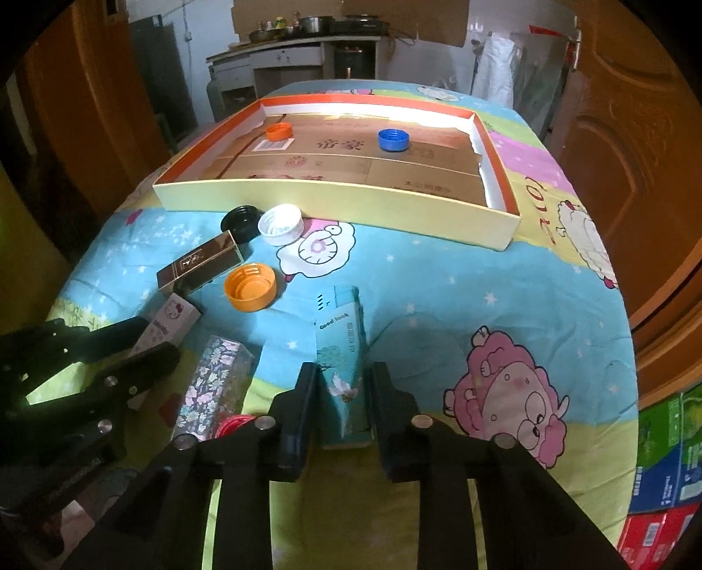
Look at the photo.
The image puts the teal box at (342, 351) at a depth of 123 mm.
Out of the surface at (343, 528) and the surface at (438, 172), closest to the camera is the surface at (343, 528).
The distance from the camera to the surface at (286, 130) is 252 mm.
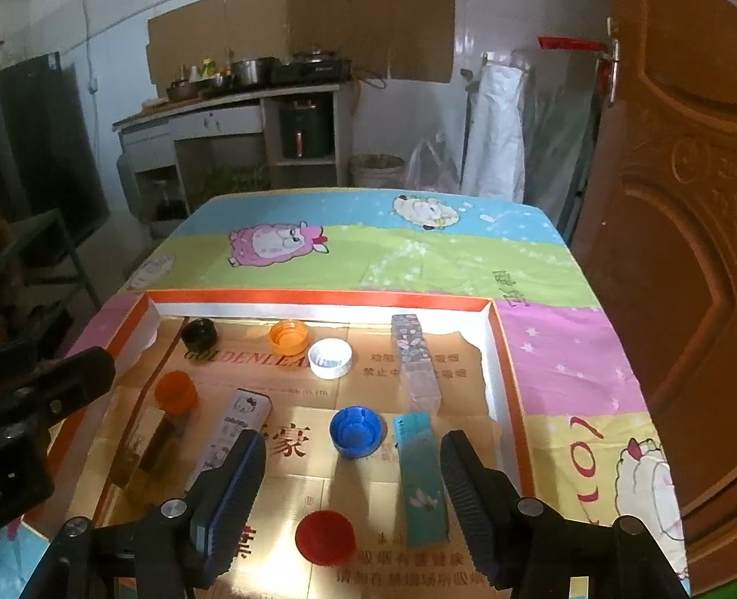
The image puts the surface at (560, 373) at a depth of 251 mm.
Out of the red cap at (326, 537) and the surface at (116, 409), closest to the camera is the red cap at (326, 537).
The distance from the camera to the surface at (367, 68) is 1641 mm.
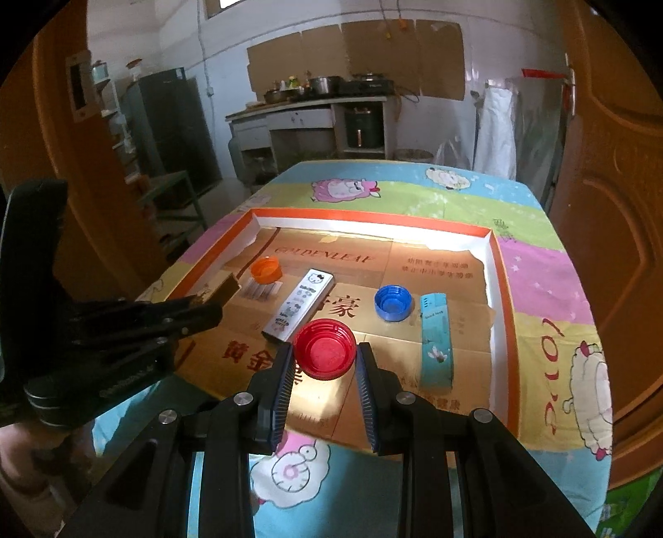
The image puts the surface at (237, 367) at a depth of 191 mm.
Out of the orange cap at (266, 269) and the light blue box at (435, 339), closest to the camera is the light blue box.
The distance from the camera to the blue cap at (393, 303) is 207 mm.
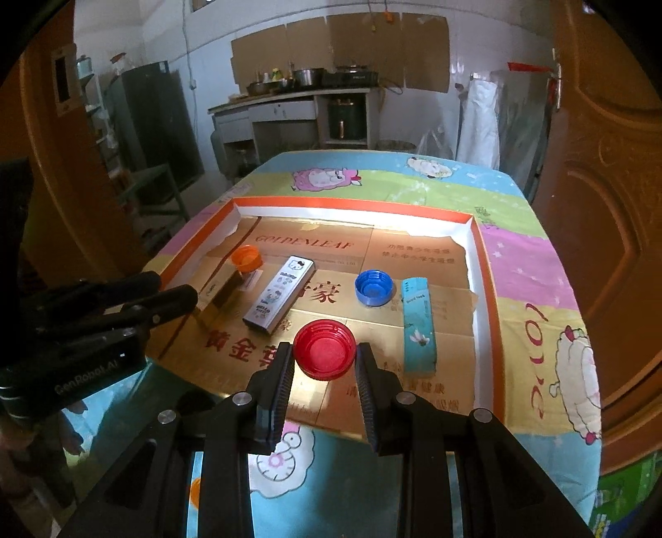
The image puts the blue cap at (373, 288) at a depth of 210 mm.
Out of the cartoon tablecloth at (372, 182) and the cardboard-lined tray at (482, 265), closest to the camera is the cardboard-lined tray.
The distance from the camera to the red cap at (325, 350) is 125 mm.
